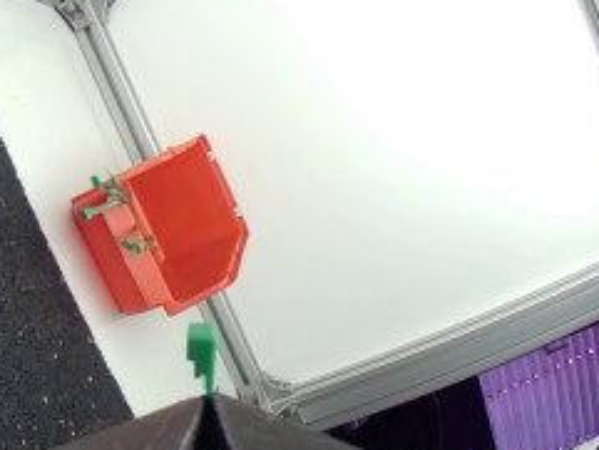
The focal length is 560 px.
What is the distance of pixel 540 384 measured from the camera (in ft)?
8.94

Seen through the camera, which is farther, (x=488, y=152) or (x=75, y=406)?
(x=488, y=152)

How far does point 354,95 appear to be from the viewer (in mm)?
801

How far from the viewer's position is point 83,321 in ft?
1.48

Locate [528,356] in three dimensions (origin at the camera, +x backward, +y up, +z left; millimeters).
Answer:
(-2698, -653, -1200)

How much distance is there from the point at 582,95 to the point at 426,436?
0.74m

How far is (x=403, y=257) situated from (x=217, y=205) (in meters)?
0.30

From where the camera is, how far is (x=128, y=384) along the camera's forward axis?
20.05 inches

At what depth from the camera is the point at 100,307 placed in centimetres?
51.6

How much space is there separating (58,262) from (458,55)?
621 mm

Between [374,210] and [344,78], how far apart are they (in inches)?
7.75

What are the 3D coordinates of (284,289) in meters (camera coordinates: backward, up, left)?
(-0.859, -0.098, 0.022)

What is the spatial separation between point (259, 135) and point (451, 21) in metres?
0.34

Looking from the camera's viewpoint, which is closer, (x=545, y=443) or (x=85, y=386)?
(x=85, y=386)

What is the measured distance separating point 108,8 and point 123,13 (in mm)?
24

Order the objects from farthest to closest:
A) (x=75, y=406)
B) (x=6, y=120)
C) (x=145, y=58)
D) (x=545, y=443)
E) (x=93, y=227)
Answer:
(x=545, y=443), (x=145, y=58), (x=93, y=227), (x=6, y=120), (x=75, y=406)

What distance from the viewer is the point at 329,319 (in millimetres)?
868

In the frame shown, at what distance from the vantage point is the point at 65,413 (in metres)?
0.37

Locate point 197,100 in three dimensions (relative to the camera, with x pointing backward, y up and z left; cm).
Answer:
(-80.3, 18.3, 14.6)

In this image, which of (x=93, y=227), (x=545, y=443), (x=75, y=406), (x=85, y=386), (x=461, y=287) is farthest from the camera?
(x=545, y=443)

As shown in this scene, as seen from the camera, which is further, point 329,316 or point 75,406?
point 329,316

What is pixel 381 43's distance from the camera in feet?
2.58

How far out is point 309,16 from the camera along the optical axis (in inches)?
30.67
